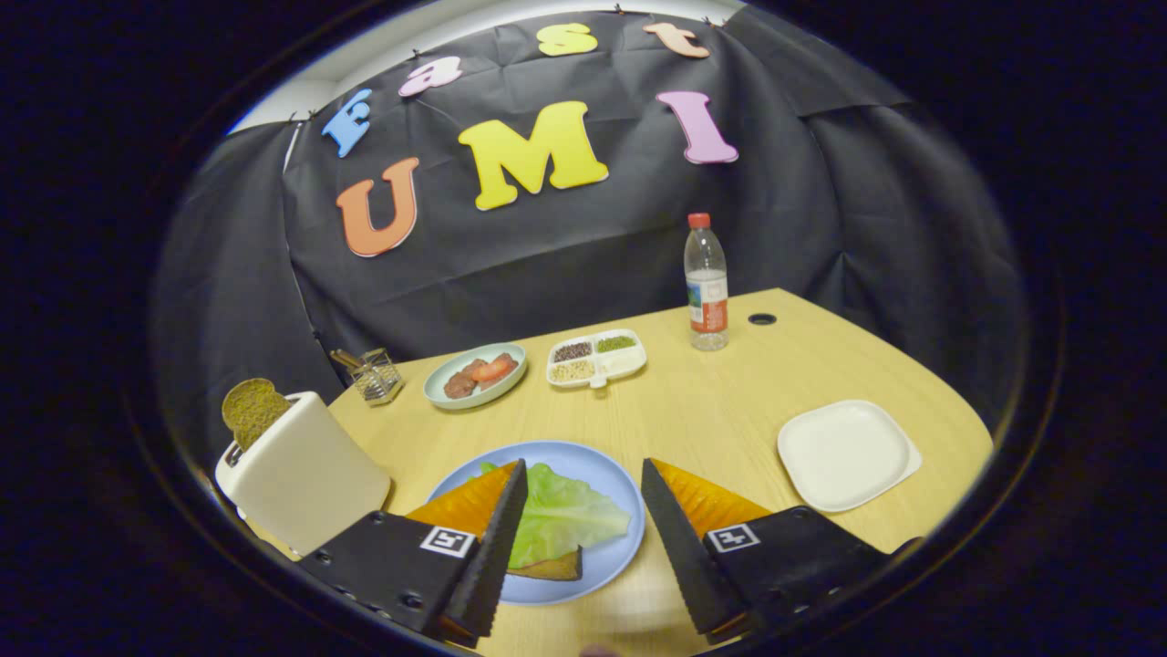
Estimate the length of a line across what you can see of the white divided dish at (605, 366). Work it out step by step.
Physical span: about 16.2 cm
Edge pixels: (546, 370), (644, 351)
Span in the image = sqrt((644 - 546)^2 + (370 - 351)^2) = 100 px
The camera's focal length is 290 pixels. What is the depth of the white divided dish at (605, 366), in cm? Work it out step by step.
Distance = focal length * physical span / span in the image = 290 * 16.2 / 100 = 47.0 cm
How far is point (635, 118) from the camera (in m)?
0.580
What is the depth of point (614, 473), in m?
0.221
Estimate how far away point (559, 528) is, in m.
0.169
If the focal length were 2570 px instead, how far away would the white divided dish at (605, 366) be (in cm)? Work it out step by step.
Distance = focal length * physical span / span in the image = 2570 * 16.2 / 100 = 416.3 cm
